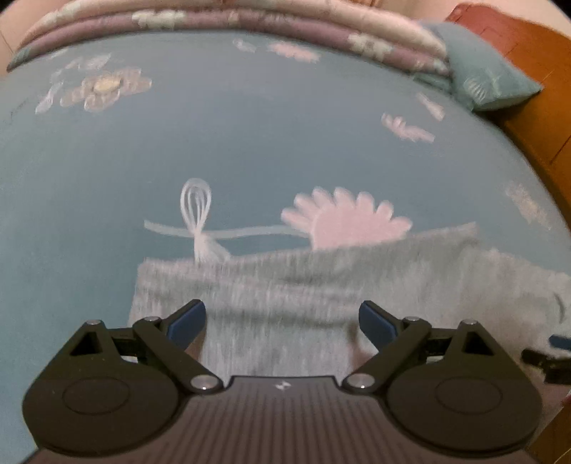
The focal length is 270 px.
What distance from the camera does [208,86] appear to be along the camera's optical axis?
0.355 meters

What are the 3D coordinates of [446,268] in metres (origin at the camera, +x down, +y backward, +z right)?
(0.028, -0.225, 0.158)

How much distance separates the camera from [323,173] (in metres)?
0.281

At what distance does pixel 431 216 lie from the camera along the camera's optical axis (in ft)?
0.938

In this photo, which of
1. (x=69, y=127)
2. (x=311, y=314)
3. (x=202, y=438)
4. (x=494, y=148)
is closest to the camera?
(x=202, y=438)

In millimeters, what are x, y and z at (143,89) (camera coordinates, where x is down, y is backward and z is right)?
(-235, -324, -219)

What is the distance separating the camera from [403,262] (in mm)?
204

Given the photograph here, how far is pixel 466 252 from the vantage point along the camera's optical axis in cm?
24.2

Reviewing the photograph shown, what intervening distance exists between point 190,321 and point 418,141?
459 millimetres

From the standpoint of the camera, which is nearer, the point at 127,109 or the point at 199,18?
the point at 127,109

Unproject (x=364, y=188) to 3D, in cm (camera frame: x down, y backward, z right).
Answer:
(-5.7, -28.3, 8.9)

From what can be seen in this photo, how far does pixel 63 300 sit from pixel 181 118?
0.249 meters

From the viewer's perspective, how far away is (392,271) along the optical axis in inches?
7.74

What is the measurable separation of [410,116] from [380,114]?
9.6 centimetres

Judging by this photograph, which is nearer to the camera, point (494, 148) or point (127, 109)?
point (127, 109)

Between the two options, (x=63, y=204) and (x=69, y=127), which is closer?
(x=63, y=204)

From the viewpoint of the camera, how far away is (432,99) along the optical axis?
0.640m

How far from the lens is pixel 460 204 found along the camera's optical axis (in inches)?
12.75

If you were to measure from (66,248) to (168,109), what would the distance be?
0.746ft

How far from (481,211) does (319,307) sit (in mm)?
344

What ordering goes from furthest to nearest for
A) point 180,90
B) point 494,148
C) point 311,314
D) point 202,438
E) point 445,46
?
1. point 445,46
2. point 494,148
3. point 180,90
4. point 311,314
5. point 202,438

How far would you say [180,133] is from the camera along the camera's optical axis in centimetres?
27.2

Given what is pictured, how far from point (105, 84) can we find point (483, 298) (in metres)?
0.625
